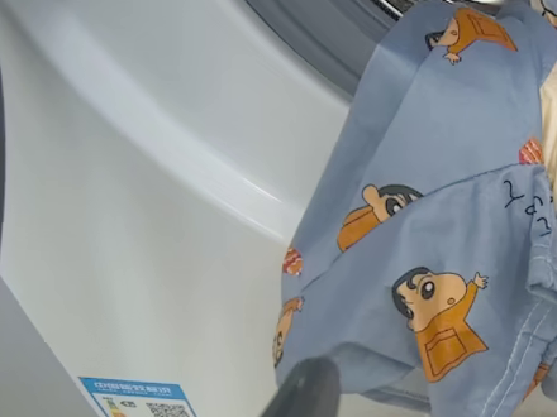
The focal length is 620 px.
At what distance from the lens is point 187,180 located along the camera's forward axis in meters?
0.295

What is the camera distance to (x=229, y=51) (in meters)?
0.266

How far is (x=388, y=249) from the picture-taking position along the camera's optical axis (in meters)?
0.247

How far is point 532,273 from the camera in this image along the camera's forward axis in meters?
0.223

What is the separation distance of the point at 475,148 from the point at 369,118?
0.046 m

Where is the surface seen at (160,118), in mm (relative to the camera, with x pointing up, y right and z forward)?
(37, -47, 290)

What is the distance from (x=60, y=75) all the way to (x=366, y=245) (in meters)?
0.134

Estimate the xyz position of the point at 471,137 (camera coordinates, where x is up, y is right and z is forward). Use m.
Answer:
(0.028, 0.073, 0.238)

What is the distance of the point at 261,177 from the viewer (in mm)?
300

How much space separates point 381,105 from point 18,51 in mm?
136

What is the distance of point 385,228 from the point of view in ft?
0.824

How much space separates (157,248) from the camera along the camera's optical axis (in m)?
0.325

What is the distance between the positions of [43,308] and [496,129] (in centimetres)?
26.4

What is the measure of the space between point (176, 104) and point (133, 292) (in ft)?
0.370

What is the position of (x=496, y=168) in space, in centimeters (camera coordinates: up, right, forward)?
(1.6, 8.3, 23.5)

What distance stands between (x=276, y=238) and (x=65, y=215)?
0.096 meters

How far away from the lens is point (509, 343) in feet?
0.804

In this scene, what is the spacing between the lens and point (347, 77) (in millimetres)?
264
